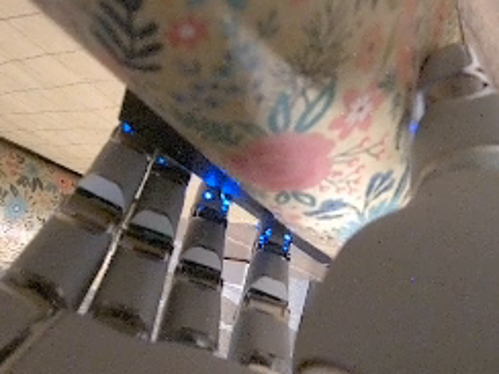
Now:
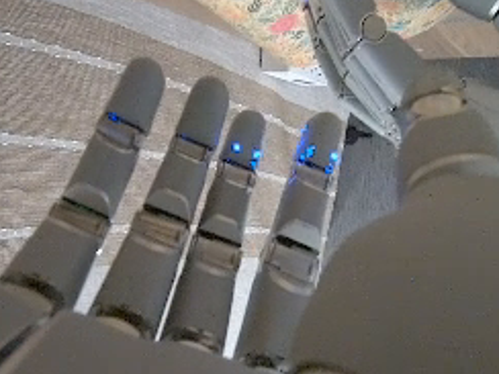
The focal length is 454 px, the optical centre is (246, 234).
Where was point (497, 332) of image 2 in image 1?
on the gripper
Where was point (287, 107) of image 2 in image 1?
hidden
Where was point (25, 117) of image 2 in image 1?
out of view
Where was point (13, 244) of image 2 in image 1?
out of view
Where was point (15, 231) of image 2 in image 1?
out of view
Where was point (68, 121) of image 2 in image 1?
out of view
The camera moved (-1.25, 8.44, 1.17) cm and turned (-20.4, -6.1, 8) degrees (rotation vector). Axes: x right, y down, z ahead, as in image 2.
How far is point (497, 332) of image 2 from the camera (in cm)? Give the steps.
Match in image 1: it moves with the camera, so can't triangulate
Depth ≈ 5.1 cm
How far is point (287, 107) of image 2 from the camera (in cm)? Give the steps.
Match in image 1: hidden, so can't triangulate
Depth ≈ 93.8 cm
